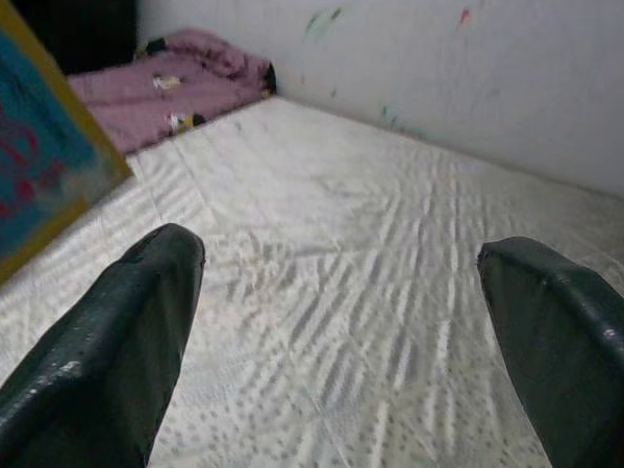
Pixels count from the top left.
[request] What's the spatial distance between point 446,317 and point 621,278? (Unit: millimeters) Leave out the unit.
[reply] 498
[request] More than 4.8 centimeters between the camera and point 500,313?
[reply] Yes.
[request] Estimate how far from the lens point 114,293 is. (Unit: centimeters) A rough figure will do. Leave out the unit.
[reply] 7
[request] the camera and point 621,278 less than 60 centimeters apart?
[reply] No.
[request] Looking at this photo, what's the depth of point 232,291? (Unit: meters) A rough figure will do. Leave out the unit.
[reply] 0.65
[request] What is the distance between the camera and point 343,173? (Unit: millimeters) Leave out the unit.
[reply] 1085
